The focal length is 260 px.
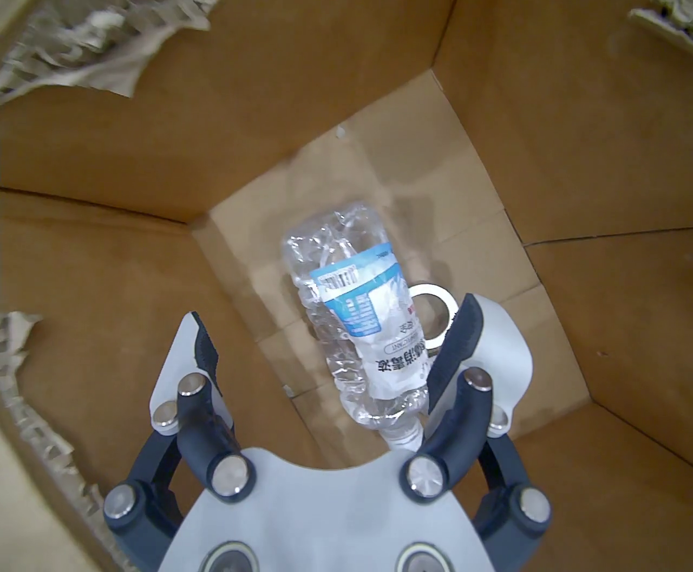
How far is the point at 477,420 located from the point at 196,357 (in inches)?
3.54

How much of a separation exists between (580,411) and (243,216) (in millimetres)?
316

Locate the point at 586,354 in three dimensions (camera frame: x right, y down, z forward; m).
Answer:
(0.185, 0.050, 0.186)

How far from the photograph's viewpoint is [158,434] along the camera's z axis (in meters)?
0.075

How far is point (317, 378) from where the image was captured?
22.6cm

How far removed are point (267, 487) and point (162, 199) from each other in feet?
0.598

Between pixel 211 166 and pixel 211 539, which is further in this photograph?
pixel 211 166

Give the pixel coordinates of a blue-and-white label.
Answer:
(348, 264)

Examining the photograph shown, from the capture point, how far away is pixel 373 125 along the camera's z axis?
19.5 centimetres

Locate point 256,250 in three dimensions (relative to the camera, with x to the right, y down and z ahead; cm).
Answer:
(-6.8, -2.9, 21.8)

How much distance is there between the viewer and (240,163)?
18.2cm

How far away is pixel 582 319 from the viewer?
0.175m

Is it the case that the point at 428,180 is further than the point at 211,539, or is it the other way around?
the point at 428,180

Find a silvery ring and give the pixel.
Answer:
(432, 288)

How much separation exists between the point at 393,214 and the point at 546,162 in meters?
0.099

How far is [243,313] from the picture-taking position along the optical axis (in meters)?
0.224

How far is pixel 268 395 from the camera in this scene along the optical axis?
0.205 metres

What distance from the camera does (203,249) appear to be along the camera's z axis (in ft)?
0.729

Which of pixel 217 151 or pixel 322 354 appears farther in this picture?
pixel 322 354
